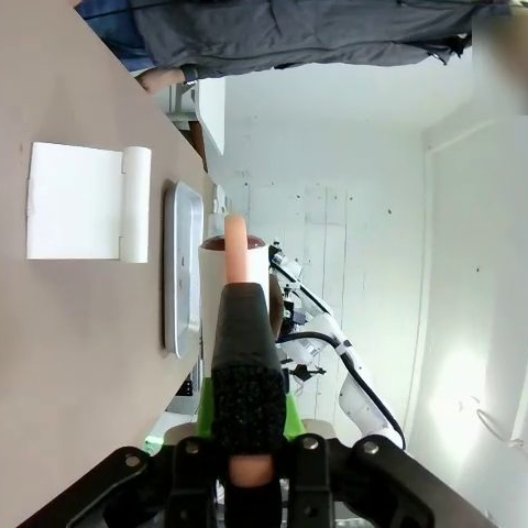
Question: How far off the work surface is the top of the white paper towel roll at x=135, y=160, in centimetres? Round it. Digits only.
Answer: 9

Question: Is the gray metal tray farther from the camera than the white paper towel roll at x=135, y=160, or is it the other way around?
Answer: gray metal tray

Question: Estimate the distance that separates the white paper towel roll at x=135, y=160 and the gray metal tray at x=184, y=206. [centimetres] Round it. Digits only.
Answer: 56

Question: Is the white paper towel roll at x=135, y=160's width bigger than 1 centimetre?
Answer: yep

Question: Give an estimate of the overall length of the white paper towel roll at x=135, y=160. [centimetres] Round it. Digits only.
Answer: 11

